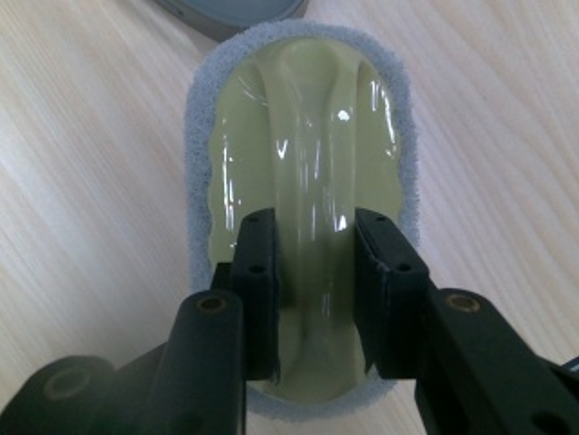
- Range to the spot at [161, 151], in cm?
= 21.1
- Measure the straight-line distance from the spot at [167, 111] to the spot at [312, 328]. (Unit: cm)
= 15.8
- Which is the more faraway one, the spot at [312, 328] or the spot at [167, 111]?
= spot at [167, 111]
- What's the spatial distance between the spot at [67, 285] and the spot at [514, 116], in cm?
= 26.9
